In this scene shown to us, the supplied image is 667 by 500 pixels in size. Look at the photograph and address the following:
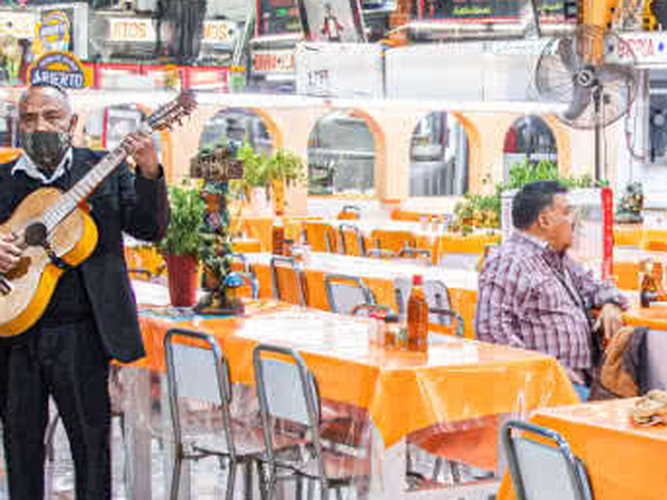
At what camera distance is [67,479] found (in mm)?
7531

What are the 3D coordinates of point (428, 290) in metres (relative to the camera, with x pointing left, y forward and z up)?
(-0.42, 8.01, -0.18)

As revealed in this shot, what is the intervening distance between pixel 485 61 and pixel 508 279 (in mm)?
11215

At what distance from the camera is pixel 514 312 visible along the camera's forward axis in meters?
6.33

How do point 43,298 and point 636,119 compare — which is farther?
point 636,119

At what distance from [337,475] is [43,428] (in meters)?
0.92

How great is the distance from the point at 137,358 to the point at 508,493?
1.60 meters

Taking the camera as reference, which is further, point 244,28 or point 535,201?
point 244,28

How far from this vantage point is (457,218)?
12861 mm

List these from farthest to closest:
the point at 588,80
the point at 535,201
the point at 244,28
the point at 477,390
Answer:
the point at 244,28 > the point at 588,80 > the point at 535,201 > the point at 477,390

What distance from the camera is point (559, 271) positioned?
20.9ft

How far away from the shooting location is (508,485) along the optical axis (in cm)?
443

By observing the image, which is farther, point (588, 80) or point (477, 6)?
point (477, 6)

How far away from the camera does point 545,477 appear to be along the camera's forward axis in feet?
13.4

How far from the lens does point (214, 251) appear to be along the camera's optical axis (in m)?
6.54

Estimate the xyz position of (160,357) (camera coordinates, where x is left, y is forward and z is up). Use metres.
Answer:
(0.60, 6.45, -0.38)

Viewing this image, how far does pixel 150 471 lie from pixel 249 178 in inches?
283

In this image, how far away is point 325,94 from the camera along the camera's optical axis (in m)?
16.6

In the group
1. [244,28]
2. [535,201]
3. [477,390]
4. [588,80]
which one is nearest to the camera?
[477,390]

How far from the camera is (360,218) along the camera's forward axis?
1551cm

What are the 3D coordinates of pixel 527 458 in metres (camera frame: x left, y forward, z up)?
(-0.44, 4.14, -0.48)

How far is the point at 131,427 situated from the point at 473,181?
1124 cm

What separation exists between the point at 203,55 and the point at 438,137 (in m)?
3.26
